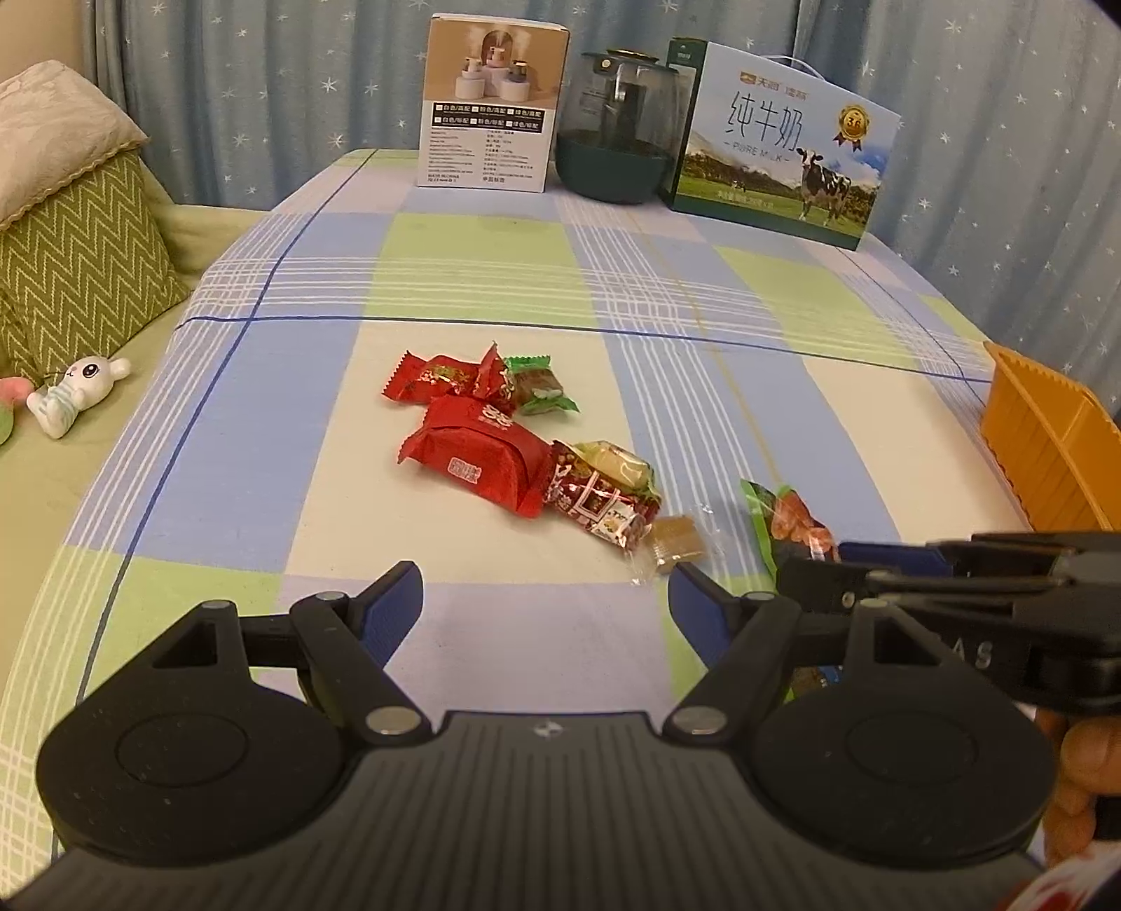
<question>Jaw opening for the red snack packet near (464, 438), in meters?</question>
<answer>Roughly 0.035m.</answer>
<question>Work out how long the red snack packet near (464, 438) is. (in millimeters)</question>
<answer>close to 59mm</answer>
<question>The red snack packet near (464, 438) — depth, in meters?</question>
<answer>Depth: 0.212m.</answer>
